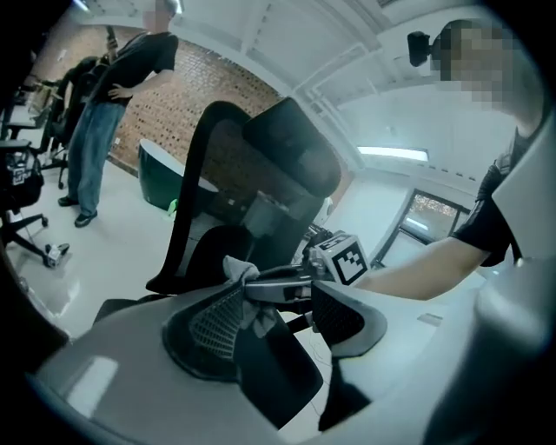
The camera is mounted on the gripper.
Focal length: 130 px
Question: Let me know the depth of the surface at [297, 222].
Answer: roughly 50.3 cm

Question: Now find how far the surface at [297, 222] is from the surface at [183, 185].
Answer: roughly 39.0 cm

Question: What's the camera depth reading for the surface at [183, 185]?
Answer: roughly 23.5 cm

